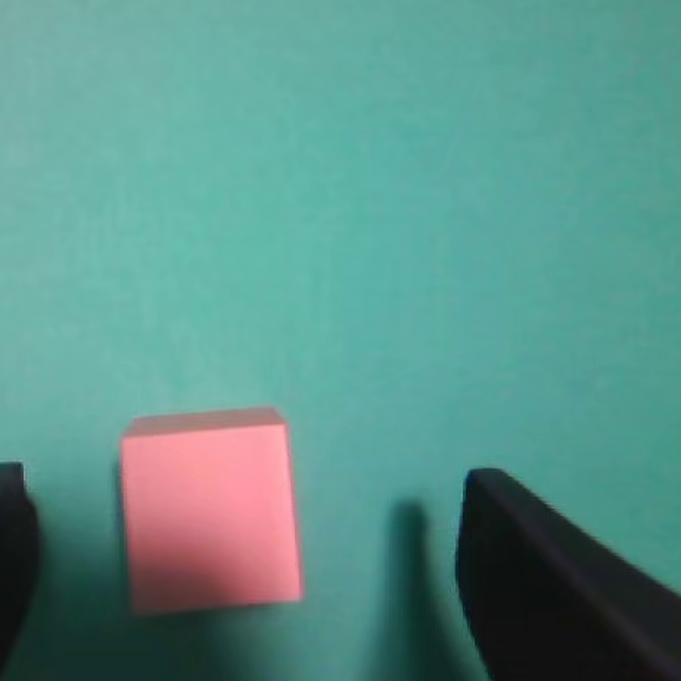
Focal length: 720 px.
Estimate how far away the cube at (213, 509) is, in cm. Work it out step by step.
True size ≈ 3.0 cm
Endpoints: (122, 517), (295, 503)
Apparent size = √((295 - 122)² + (517 - 503)²) = 174 px
Distance = focal length · true size / apparent size = 720 · 3.0 / 174 = 12.4 cm
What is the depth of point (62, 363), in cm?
15.3
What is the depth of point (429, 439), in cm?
15.9
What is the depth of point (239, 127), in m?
0.161
